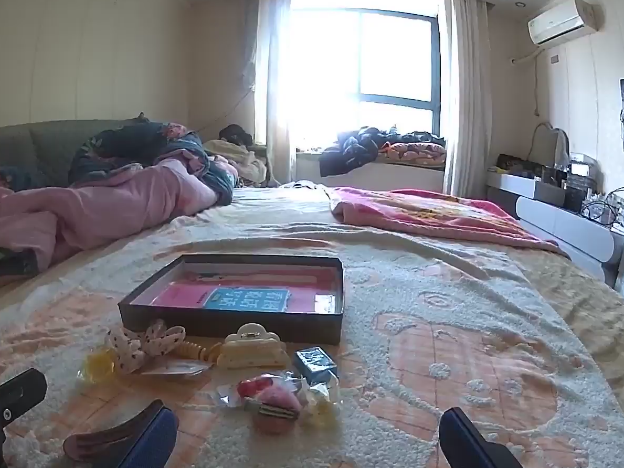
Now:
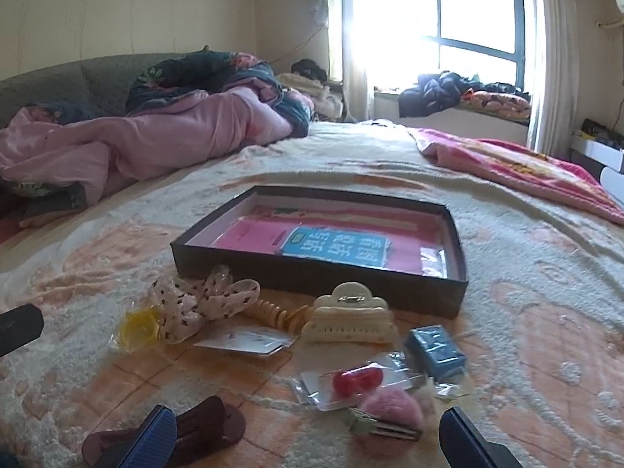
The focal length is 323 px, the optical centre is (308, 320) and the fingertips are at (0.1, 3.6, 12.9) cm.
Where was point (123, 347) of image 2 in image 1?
[88, 379]
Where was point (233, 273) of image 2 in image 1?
[166, 323]
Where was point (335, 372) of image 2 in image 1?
[238, 382]
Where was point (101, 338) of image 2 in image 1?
[68, 376]
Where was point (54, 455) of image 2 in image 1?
[37, 461]
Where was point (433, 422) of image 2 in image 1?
[308, 409]
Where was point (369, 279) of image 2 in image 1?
[267, 320]
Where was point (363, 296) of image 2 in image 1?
[259, 332]
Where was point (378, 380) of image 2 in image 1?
[268, 384]
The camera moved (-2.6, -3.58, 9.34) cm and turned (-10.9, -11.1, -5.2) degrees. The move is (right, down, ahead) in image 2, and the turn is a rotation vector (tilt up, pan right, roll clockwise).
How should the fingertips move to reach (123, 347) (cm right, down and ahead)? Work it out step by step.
Match in image 1: (88, 379)
Lens distortion: too large to triangulate
Estimated depth ≈ 23.5 cm
Right of the camera ≈ -15.2 cm
Down from the camera ≈ 2.2 cm
From the fingertips = (right, down, depth) − fingertips = (-15.2, 2.2, 23.5) − (0.1, 3.6, 12.9) = (-15.3, -1.4, 10.6) cm
Between the fingers? no
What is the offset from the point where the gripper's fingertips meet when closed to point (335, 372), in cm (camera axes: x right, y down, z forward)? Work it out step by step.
Match in image 1: (238, 382)
Lens distortion: small
With the camera's turn undone = (238, 382) rotated by (10.9, 11.1, 5.2) degrees = (300, 315)
Parallax in y = 315 − 372 = -57 px
Pixels from centre = 315 − 320 = -5 px
Depth = (focal length × move down − pixels from centre × move ahead) / parallax = (323 × (-3.58) − (-5) × 9.34) / (-57) = (-1156.34 − (-46.7)) / (-57) = -1109.64 / (-57) = 19.5 cm
Right of the camera = (x − centre x) × depth / focal length = (335 − 308) × 19.5 / 323 = 1.6 cm
Down from the camera = (y − centre y) × depth / focal length = (372 − 320) × 19.5 / 323 = 3.1 cm
From the fingertips = (right, down, depth) − fingertips = (1.6, 3.1, 19.5) − (0.1, 3.6, 12.9) = (1.5, -0.5, 6.6) cm
Between the fingers? no
